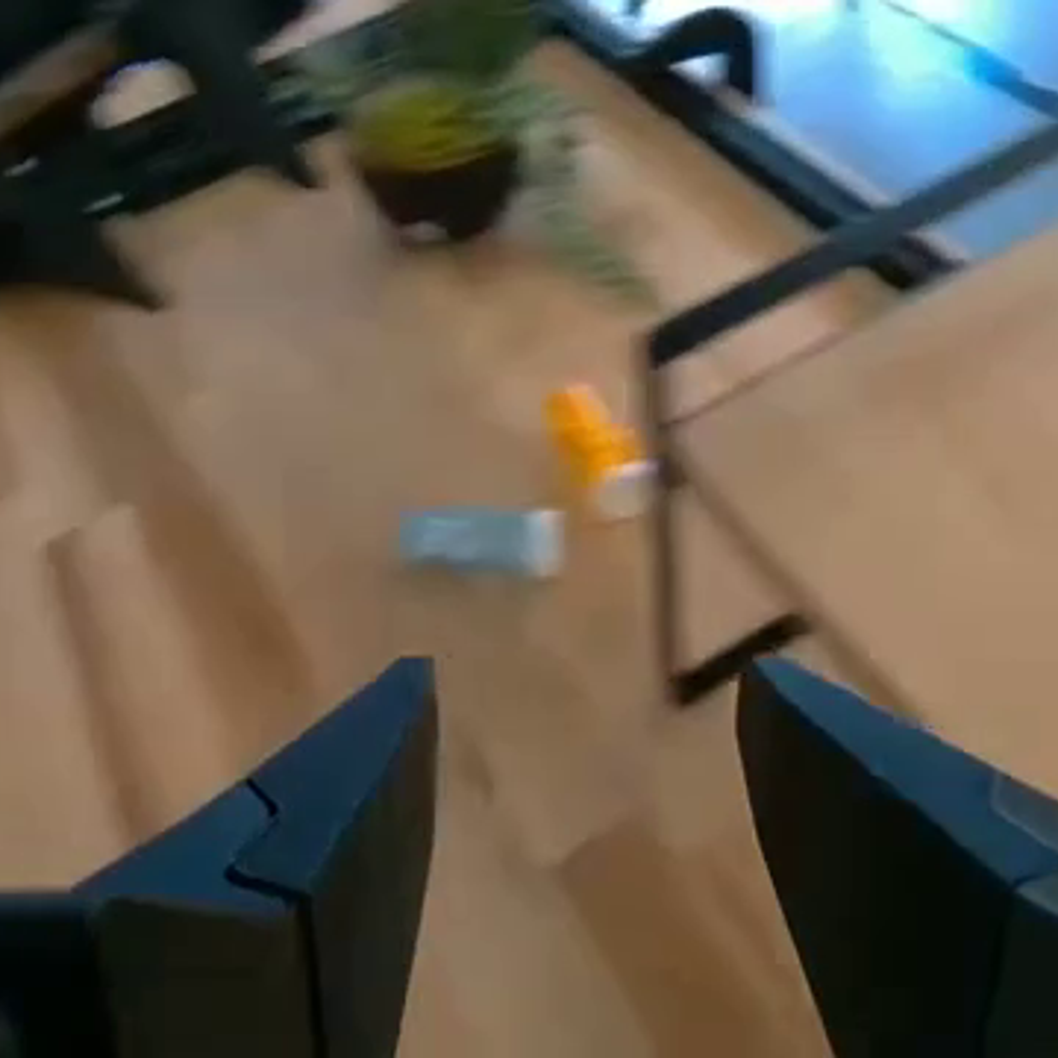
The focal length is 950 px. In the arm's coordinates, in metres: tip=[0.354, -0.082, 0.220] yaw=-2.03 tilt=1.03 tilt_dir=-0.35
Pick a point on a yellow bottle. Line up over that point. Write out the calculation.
Yellow bottle: at (601, 451)
Going straight down, the gripper lands at: (671, 1049)
Offset right in the image ≈ -0.008 m
Offset up in the image ≈ 0.226 m
Image right, in the arm's axes = (cos(yaw), sin(yaw)) = (cos(-2.03), sin(-2.03)) = (-0.443, -0.896)
Image up, in the arm's axes = (-sin(yaw), cos(yaw)) = (0.896, -0.443)
Move = offset right × image right + offset up × image up = -0.008 × (-0.443, -0.896) + 0.226 × (0.896, -0.443) = (0.206, -0.093) m
Goal = tip + move = (0.354, -0.082) + (0.206, -0.093) = (0.560, -0.175) m
Length of the move = √(0.206² + (-0.093)²) = 0.226 m
Lined up to begin with (within 0.02 m)? 0.226 ≥ 0.02, so no
